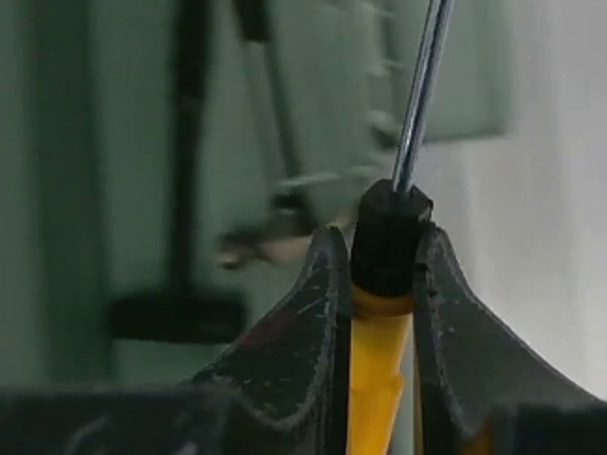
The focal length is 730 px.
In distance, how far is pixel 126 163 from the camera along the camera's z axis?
429 millimetres

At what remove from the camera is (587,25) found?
1.132 feet

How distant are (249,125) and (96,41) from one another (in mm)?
109

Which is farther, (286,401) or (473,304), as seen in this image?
(473,304)

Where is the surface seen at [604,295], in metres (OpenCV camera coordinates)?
(0.146, 0.034, 0.346)

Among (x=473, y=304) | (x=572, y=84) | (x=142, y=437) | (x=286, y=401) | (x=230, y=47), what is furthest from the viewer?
(x=230, y=47)

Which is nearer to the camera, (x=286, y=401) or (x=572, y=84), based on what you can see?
(x=286, y=401)

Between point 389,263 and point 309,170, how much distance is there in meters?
0.269

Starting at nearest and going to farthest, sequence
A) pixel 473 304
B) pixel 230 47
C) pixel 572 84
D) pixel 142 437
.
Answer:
pixel 142 437
pixel 473 304
pixel 572 84
pixel 230 47

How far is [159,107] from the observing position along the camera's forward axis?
42.0 cm

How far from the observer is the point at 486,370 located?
8.0 centimetres

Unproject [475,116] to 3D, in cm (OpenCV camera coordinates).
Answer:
(6.6, -4.2, 27.3)

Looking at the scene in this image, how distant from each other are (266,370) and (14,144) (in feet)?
0.818

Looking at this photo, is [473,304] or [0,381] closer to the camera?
[473,304]

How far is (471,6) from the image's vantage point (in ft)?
0.885

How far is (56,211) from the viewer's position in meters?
0.412

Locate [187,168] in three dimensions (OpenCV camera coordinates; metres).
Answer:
(-0.062, -0.033, 0.409)

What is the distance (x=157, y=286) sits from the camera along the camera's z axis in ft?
1.382

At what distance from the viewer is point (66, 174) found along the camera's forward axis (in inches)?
16.44

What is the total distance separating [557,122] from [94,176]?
0.258 m

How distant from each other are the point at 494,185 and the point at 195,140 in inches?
6.43

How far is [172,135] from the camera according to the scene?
0.411 m

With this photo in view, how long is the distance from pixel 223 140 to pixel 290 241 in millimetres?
71
